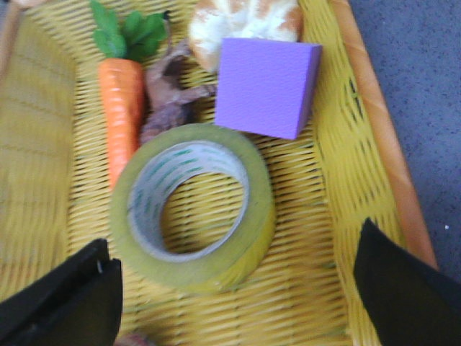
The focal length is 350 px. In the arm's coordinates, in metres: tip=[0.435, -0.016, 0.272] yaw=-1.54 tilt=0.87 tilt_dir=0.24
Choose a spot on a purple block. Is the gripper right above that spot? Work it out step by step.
Purple block: at (266, 86)
Spot straight below the gripper: (288, 308)
Error right in the picture ≈ 0.005 m (measured parallel to the ground, though from here the point appears left of the landing spot)
Error up in the picture ≈ 0.131 m
Picture right, in the arm's axes = (cos(yaw), sin(yaw)) = (cos(-1.54), sin(-1.54)) = (0.031, -1.000)
Picture up, in the arm's axes = (-sin(yaw), cos(yaw)) = (1.000, 0.031)
Move = error right × picture right + error up × picture up = 0.005 × (0.031, -1.000) + 0.131 × (1.000, 0.031) = (0.131, -0.001) m
Goal = tip + move = (0.435, -0.016) + (0.131, -0.001) = (0.566, -0.017) m
Distance to move = √(0.131² + (-0.001)²) = 0.131 m
Lined up (within 0.02 m)? 0.131 ≥ 0.02, so no
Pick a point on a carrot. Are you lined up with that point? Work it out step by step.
Carrot: at (121, 108)
Spot straight below the gripper: (288, 308)
Error right in the picture ≈ -0.120 m
Error up in the picture ≈ 0.156 m
Picture right, in the arm's axes = (cos(yaw), sin(yaw)) = (cos(-1.54), sin(-1.54)) = (0.031, -1.000)
Picture up, in the arm's axes = (-sin(yaw), cos(yaw)) = (1.000, 0.031)
Move = error right × picture right + error up × picture up = -0.120 × (0.031, -1.000) + 0.156 × (1.000, 0.031) = (0.152, 0.125) m
Goal = tip + move = (0.435, -0.016) + (0.152, 0.125) = (0.587, 0.109) m
Distance to move = √(0.152² + 0.125²) = 0.197 m
Lined up (within 0.02 m)? 0.197 ≥ 0.02, so no
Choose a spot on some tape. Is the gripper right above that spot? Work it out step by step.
Tape: at (193, 205)
Spot straight below the gripper: (288, 308)
Error right in the picture ≈ -0.070 m
Error up in the picture ≈ 0.080 m
Picture right, in the arm's axes = (cos(yaw), sin(yaw)) = (cos(-1.54), sin(-1.54)) = (0.031, -1.000)
Picture up, in the arm's axes = (-sin(yaw), cos(yaw)) = (1.000, 0.031)
Move = error right × picture right + error up × picture up = -0.070 × (0.031, -1.000) + 0.080 × (1.000, 0.031) = (0.078, 0.072) m
Goal = tip + move = (0.435, -0.016) + (0.078, 0.072) = (0.513, 0.056) m
Distance to move = √(0.078² + 0.072²) = 0.106 m
Lined up (within 0.02 m)? 0.106 ≥ 0.02, so no
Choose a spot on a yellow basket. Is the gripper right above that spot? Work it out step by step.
Yellow basket: at (360, 122)
Spot straight below the gripper: (288, 308)
Error right in the picture ≈ 0.060 m
Error up in the picture ≈ 0.101 m
Picture right, in the arm's axes = (cos(yaw), sin(yaw)) = (cos(-1.54), sin(-1.54)) = (0.031, -1.000)
Picture up, in the arm's axes = (-sin(yaw), cos(yaw)) = (1.000, 0.031)
Move = error right × picture right + error up × picture up = 0.060 × (0.031, -1.000) + 0.101 × (1.000, 0.031) = (0.103, -0.057) m
Goal = tip + move = (0.435, -0.016) + (0.103, -0.057) = (0.538, -0.073) m
Distance to move = √(0.103² + (-0.057)²) = 0.118 m
Lined up (within 0.02 m)? 0.118 ≥ 0.02, so no
